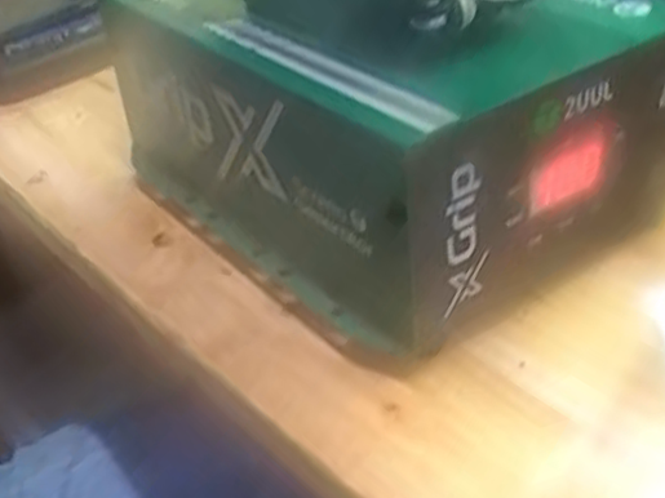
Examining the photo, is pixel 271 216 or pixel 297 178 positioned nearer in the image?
pixel 297 178

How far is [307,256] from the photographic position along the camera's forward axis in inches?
13.51

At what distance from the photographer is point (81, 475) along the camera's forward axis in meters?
0.475

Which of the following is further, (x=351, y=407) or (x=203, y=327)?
(x=203, y=327)

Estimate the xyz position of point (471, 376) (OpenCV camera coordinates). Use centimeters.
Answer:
(4.9, 4.5, 30.7)

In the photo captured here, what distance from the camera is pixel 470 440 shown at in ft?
0.930

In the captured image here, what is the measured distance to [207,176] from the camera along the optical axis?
0.384 metres

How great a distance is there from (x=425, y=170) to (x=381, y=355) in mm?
73

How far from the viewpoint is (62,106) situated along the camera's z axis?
1.719 feet

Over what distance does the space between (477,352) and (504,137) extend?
0.270ft

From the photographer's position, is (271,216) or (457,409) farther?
(271,216)

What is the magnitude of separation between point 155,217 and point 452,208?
18.3 centimetres

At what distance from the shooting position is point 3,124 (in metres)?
0.501

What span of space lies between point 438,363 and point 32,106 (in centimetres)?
32.3

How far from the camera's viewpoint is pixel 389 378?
0.309 m

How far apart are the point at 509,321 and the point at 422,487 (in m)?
0.084

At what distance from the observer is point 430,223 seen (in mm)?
287

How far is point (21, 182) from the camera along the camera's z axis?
459 millimetres

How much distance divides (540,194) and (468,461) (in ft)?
0.331

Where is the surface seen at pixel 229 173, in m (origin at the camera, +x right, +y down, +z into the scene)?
(-0.043, -0.031, 0.367)

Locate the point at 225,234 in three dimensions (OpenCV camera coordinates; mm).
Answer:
(-47, -7, 388)
